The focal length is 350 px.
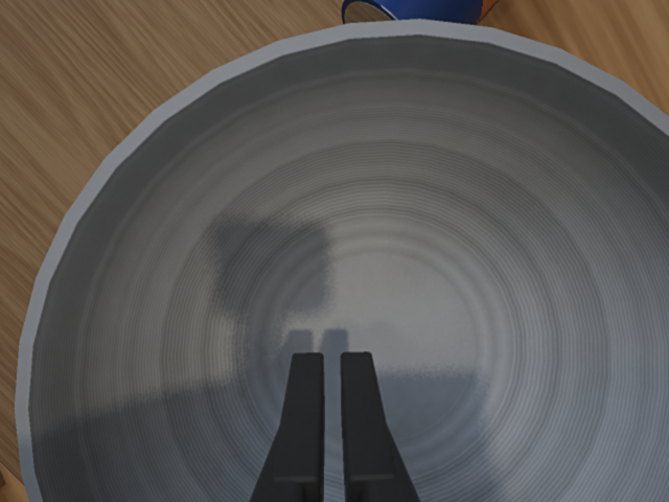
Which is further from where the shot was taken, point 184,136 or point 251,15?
point 251,15

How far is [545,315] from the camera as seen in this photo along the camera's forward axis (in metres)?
0.113

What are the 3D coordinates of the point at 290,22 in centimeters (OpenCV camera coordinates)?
(-1.5, -7.9, 12.0)

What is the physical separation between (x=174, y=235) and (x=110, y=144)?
0.054m

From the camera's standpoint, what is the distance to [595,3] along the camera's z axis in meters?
0.119

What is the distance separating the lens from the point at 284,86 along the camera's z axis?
0.263ft

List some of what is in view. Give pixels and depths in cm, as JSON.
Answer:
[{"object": "bowl", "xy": [378, 243], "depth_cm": 11.9}]

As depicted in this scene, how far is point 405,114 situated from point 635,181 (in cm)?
5.7

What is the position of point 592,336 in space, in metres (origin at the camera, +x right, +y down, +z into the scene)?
(0.078, 0.026, 0.106)

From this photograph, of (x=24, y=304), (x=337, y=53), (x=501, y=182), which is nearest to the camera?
(x=337, y=53)

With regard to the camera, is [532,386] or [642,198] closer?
[642,198]

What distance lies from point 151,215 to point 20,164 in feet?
0.250

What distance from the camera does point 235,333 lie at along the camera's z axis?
118 millimetres

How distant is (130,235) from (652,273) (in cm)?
13.4

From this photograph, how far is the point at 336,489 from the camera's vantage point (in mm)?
120

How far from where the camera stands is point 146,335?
3.96 inches

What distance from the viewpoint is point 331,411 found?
0.402ft

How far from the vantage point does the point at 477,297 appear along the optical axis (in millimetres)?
119
